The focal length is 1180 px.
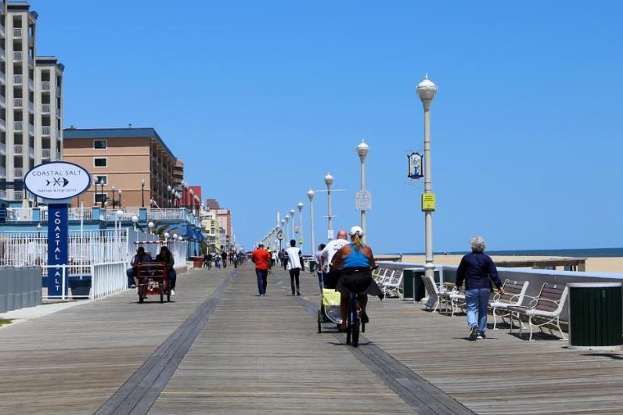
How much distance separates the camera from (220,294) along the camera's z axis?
41768mm

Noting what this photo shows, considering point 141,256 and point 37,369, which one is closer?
point 37,369

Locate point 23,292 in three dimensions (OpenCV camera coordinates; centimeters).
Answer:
(-782, 230, 3215)

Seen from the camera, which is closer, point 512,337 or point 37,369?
point 37,369

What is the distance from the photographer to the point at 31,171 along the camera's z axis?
39.5 metres

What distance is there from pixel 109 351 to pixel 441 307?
1230cm

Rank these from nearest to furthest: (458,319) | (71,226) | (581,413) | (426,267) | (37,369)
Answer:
(581,413)
(37,369)
(458,319)
(426,267)
(71,226)

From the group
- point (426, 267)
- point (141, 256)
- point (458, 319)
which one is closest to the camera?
point (458, 319)

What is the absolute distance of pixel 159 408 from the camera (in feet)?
37.1

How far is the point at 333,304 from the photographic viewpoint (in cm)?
2134

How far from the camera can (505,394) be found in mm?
12384

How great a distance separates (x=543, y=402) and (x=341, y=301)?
7.47 metres

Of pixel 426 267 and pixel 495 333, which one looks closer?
pixel 495 333

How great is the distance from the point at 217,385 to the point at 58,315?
16894mm

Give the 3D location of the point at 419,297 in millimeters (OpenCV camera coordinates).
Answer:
(3042, 2512, 33401)

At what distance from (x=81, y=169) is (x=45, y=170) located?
1.24 meters

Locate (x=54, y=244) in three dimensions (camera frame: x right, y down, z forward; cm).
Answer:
(-830, 120, 3824)

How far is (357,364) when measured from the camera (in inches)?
617

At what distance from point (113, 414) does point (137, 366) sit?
15.5ft

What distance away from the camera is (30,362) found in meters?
16.6

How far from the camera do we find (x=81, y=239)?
42.5 metres

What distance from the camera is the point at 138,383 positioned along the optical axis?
13.4m

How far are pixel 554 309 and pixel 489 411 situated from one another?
27.4 feet
